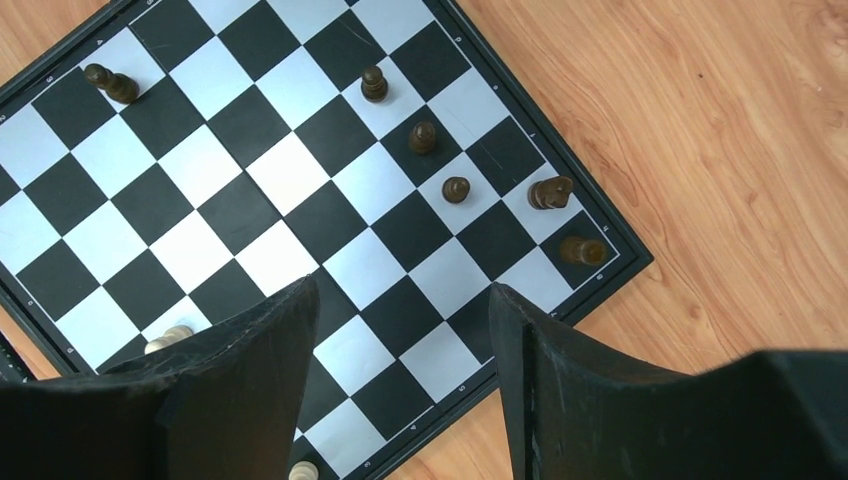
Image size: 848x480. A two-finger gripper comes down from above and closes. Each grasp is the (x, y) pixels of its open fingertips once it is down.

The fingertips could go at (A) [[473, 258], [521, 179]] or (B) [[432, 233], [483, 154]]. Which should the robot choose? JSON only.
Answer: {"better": "B", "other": "misses"}

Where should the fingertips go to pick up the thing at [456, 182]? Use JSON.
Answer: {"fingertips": [[434, 166], [472, 216]]}

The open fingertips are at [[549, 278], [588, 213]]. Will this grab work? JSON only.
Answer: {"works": true}

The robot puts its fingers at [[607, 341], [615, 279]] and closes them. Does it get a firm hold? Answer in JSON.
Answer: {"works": false, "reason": "misses"}

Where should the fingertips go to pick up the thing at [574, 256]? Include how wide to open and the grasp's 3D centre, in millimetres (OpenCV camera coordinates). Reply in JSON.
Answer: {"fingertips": [[571, 281], [579, 218]], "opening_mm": 37, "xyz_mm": [90, 7, 248]}

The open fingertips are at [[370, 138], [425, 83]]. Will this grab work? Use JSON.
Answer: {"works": false, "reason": "misses"}

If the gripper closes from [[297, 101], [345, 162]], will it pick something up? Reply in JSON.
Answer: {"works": false, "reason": "misses"}

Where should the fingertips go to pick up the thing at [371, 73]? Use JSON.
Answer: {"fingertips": [[356, 66], [392, 111]]}

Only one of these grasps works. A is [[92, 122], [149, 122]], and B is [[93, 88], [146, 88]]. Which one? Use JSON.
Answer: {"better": "B", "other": "misses"}

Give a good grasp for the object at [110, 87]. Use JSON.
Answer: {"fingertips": [[91, 88], [148, 87]]}

